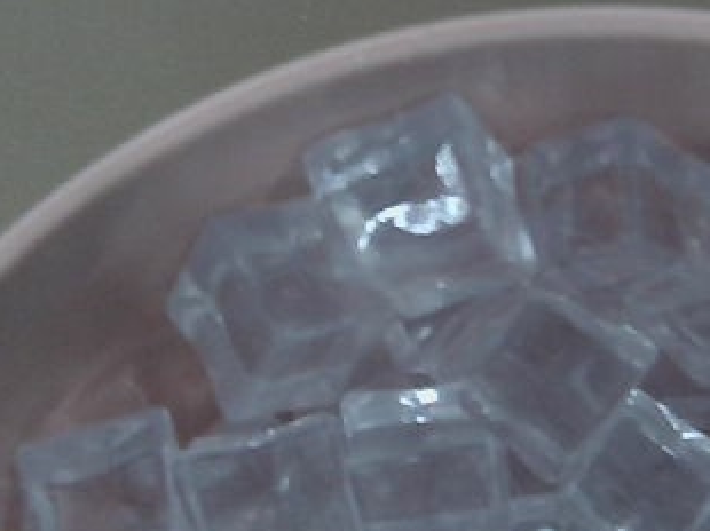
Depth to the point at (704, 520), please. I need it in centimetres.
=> The point at (704, 520) sits 15.9 cm from the camera.
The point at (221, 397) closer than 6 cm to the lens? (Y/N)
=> N
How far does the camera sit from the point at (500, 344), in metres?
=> From the viewpoint of this photo, the point at (500, 344) is 0.154 m away.
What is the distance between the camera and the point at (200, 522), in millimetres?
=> From the lens, the point at (200, 522) is about 161 mm away.
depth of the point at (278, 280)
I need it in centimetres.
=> The estimated depth of the point at (278, 280) from the camera is 14.6 cm.
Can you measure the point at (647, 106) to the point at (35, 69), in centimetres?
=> The direct distance between the point at (647, 106) and the point at (35, 69) works out to 14.0 cm.
